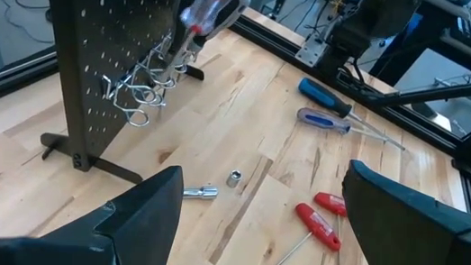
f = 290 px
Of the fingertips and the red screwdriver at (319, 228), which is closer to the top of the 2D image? the fingertips
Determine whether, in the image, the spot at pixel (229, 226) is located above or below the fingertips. below
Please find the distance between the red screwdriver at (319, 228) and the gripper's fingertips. 0.327 meters
